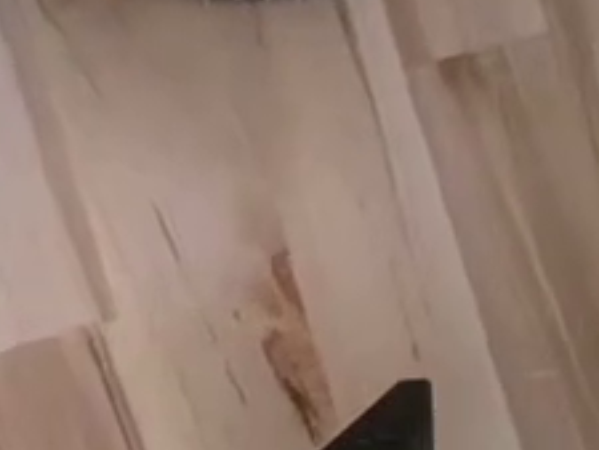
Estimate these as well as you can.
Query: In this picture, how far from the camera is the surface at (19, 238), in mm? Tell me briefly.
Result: Estimated at 227 millimeters.
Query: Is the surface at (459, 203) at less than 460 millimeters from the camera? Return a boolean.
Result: true
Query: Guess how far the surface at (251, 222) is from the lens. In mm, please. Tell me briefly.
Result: About 230 millimeters.
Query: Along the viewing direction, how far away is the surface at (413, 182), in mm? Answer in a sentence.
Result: The camera is 234 millimeters from the surface at (413, 182).
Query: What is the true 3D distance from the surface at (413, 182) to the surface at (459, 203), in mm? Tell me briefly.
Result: 14 millimeters
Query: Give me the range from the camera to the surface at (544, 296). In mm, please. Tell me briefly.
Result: 232 millimeters or so.
